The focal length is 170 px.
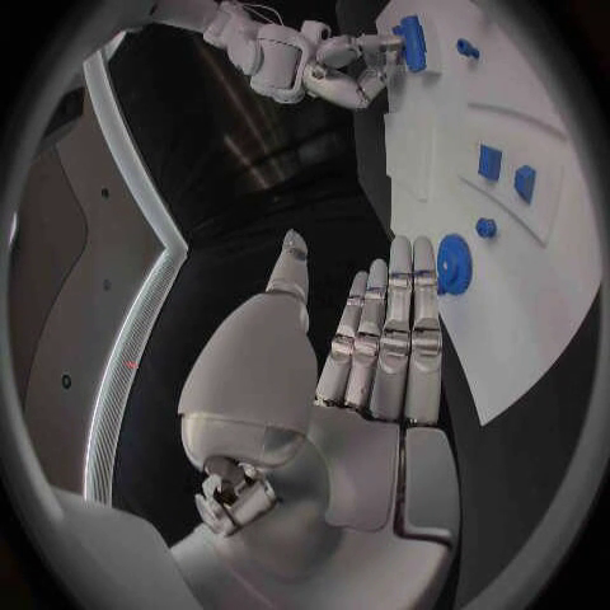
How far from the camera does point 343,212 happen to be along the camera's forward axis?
1105mm

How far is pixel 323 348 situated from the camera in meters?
0.655

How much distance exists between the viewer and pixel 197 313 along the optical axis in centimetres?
99.6

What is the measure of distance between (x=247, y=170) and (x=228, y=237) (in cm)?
50.0

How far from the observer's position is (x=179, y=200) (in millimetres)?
1226

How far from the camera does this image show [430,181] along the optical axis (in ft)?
0.570

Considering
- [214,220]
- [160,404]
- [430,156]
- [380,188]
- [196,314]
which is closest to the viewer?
[430,156]

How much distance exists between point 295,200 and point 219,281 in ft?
2.496

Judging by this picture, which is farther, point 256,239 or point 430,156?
point 256,239

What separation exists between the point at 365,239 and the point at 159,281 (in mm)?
1680

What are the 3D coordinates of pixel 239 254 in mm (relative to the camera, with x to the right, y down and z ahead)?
(-490, -301, 1175)

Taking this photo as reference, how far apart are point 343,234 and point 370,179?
0.530m

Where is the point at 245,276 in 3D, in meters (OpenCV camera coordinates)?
(-0.379, -0.149, 1.025)

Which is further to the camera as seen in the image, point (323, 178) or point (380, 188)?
point (323, 178)

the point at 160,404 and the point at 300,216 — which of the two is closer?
the point at 160,404

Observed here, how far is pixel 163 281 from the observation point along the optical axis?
4.046 ft

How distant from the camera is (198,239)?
60.11 inches

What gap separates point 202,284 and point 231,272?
0.923 feet

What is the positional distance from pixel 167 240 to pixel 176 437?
139.8cm

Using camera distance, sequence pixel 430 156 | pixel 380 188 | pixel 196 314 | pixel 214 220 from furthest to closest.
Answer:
pixel 214 220, pixel 196 314, pixel 380 188, pixel 430 156

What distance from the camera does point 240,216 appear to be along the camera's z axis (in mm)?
1354

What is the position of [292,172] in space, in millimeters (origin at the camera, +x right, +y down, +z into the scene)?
(-100, -784, 1104)

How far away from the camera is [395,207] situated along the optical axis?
307mm
